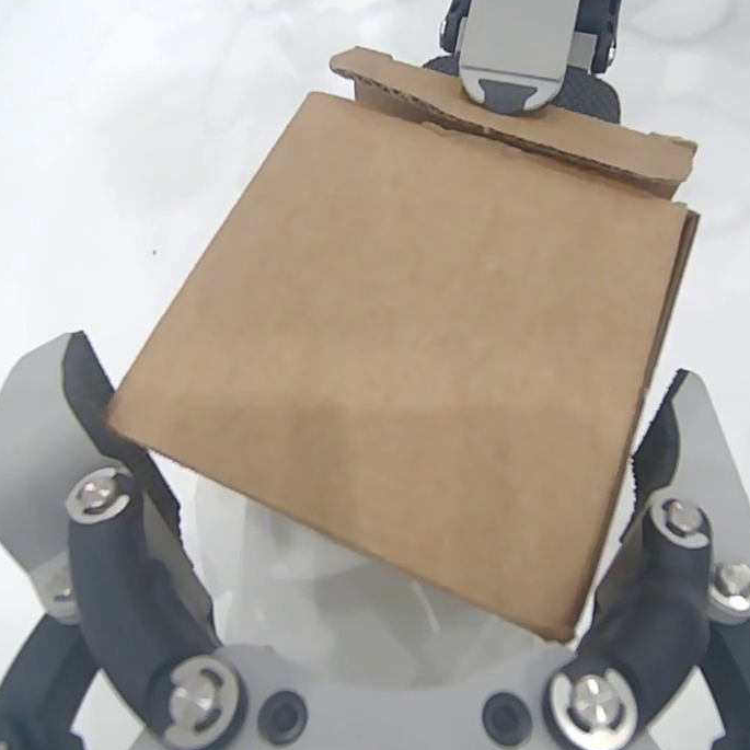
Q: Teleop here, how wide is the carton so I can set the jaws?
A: 3.5 in
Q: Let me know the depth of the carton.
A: 3.7 in
